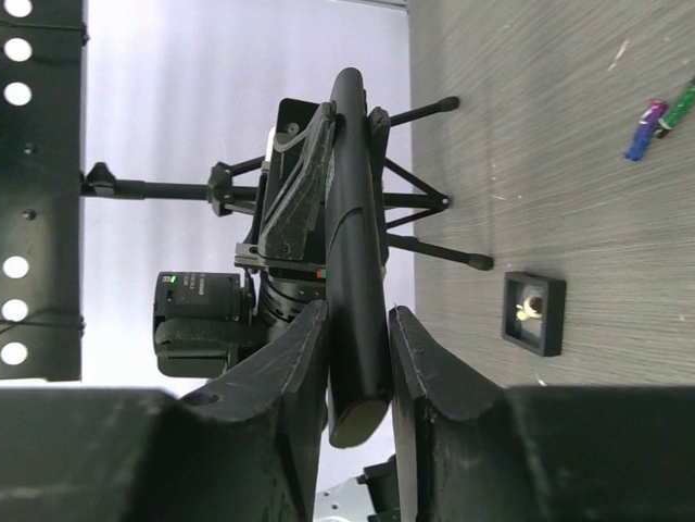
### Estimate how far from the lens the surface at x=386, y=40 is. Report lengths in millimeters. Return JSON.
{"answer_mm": 832}

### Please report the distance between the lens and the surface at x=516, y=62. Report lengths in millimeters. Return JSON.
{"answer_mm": 482}

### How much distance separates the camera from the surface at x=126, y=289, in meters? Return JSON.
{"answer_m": 0.741}

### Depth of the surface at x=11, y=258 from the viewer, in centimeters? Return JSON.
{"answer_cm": 47.4}

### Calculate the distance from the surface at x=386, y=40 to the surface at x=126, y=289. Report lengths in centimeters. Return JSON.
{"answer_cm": 60.7}

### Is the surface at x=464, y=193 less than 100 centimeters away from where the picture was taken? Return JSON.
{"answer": true}

